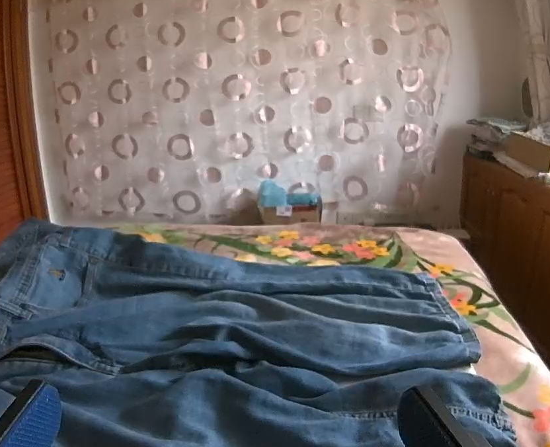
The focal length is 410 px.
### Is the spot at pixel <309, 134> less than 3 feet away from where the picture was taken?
no

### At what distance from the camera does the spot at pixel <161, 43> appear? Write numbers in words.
seven feet

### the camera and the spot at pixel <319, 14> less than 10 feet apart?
yes

